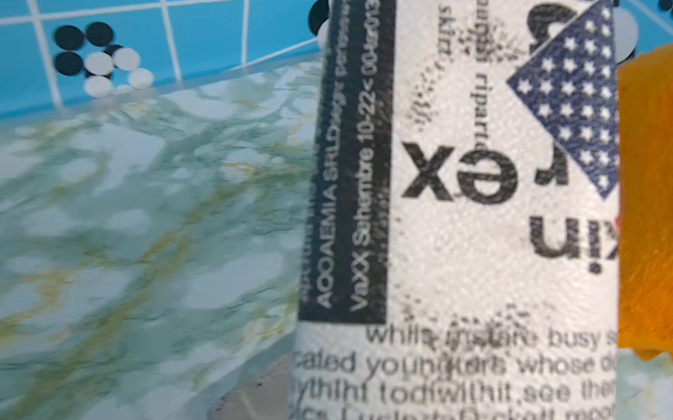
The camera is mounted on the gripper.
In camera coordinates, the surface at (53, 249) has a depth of 40.8 centimetres.
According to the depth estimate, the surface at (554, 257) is 6.8 centimetres from the camera.
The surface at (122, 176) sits 46.6 centimetres from the camera.
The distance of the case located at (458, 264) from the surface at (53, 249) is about 41.8 centimetres.
